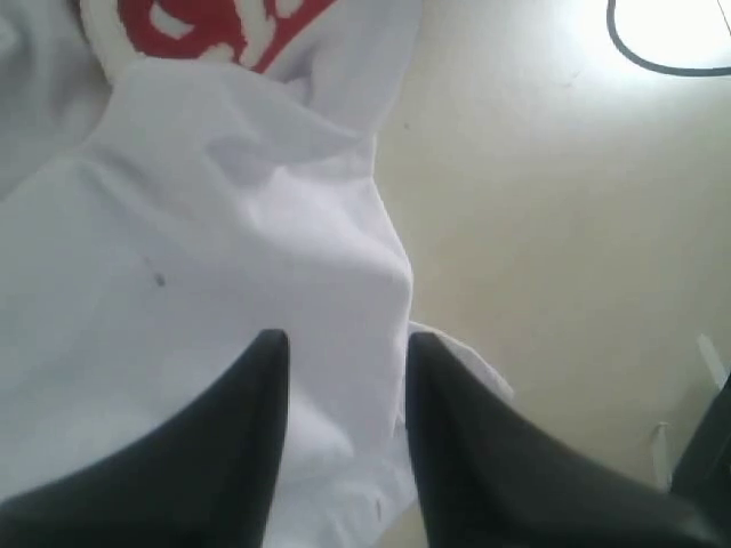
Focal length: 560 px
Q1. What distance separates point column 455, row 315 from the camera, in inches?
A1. 13.4 inches

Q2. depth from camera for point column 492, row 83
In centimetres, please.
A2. 38.8 centimetres

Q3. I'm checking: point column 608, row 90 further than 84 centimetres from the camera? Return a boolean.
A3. false

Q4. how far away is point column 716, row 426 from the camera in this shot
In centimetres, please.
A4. 46.4 centimetres

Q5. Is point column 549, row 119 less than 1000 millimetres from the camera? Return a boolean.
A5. true

